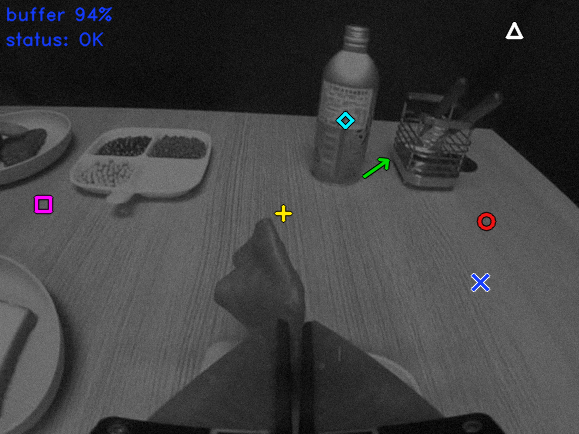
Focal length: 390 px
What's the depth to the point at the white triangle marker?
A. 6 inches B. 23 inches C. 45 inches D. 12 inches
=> B
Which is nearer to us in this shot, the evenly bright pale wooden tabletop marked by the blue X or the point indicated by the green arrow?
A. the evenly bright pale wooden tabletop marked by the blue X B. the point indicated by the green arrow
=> A
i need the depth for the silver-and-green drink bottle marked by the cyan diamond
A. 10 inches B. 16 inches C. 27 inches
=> B
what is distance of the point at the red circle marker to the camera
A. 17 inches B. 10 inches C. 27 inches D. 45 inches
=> A
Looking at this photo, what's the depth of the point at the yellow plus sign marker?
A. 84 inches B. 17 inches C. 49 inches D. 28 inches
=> B
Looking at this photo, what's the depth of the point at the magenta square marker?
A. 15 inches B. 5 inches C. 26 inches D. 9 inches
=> A
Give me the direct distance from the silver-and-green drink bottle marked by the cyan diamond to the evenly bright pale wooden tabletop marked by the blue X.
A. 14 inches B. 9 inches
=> B
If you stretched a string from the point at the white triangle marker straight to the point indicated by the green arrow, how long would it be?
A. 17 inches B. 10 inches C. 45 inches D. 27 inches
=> A
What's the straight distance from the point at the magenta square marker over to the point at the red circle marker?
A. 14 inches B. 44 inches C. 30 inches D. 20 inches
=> D
